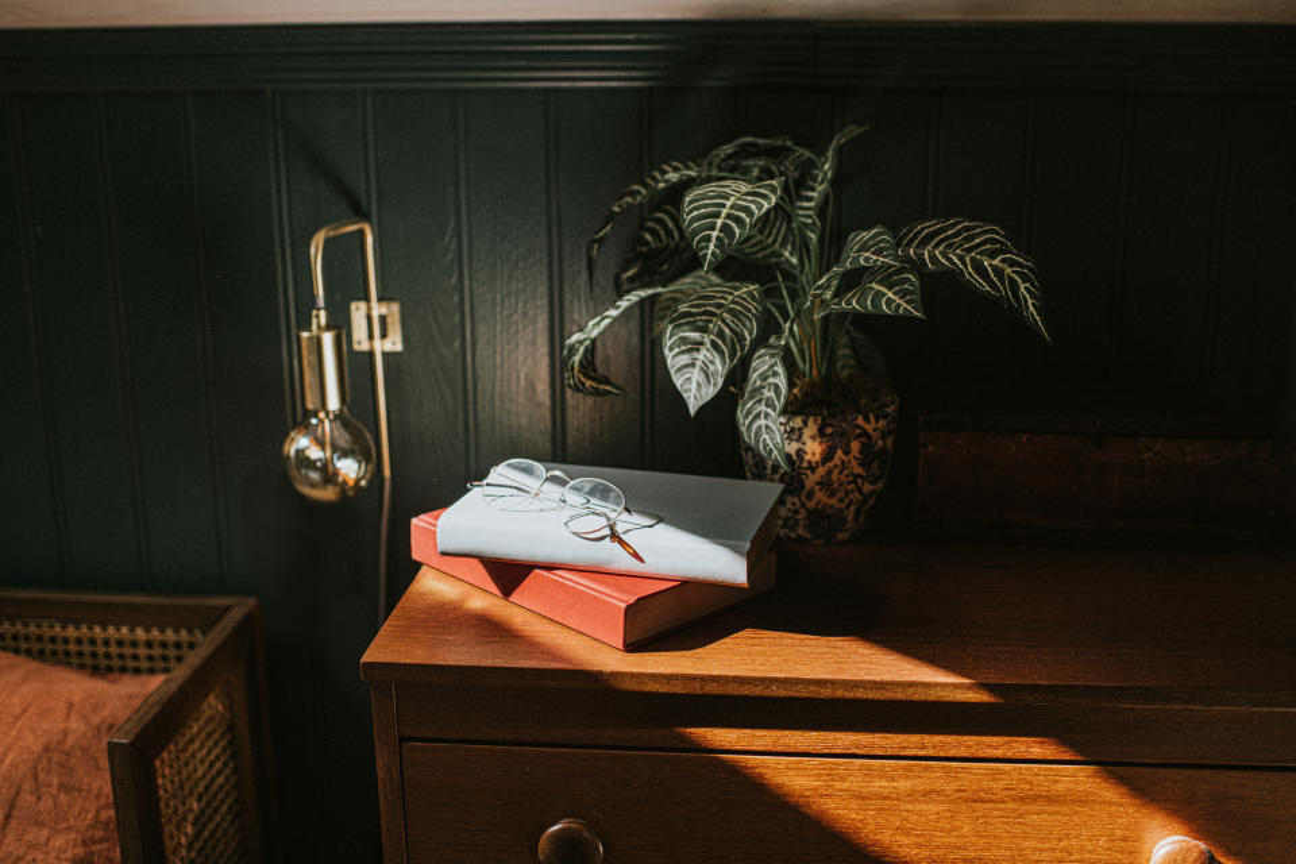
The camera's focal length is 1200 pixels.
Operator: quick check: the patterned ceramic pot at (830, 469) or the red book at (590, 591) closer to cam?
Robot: red book
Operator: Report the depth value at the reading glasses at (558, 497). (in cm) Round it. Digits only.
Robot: 88
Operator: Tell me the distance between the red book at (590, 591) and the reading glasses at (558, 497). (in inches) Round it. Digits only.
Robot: 4
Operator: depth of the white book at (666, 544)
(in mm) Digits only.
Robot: 811
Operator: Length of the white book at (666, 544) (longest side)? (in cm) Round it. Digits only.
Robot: 24
